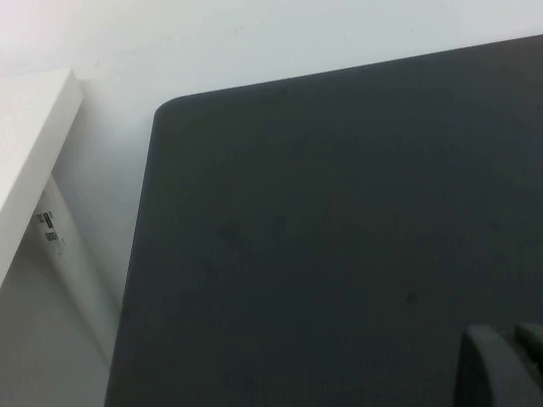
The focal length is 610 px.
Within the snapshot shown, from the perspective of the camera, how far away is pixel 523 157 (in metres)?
0.477

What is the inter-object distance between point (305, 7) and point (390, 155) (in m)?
0.180

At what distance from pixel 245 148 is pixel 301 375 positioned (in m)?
0.236

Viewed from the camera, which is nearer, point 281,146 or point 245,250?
point 245,250

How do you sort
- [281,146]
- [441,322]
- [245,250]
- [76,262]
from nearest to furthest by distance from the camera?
[441,322] < [245,250] < [281,146] < [76,262]

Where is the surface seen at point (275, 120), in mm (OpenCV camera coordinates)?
(4, -77, 570)

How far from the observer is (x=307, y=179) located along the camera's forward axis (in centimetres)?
49.5

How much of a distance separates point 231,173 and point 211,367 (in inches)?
7.41

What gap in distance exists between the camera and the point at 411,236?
17.06 inches

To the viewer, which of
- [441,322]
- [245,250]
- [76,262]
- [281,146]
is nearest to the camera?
[441,322]

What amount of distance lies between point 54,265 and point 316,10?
1.363 feet

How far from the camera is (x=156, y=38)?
1.958 ft

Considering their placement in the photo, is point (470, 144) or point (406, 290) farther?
point (470, 144)

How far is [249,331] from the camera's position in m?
0.391

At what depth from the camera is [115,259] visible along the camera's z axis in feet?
2.619

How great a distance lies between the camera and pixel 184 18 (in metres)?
0.585

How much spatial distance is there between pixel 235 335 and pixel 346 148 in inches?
7.97

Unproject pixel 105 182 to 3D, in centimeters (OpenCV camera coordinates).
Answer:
(-19.1, -2.4, 70.6)

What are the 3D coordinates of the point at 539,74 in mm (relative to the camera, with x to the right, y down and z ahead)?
(242, -117, 561)

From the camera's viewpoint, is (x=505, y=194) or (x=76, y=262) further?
(x=76, y=262)

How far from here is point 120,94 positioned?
636 millimetres

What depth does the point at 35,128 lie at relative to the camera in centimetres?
53.5

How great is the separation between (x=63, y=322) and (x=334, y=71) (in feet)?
1.741
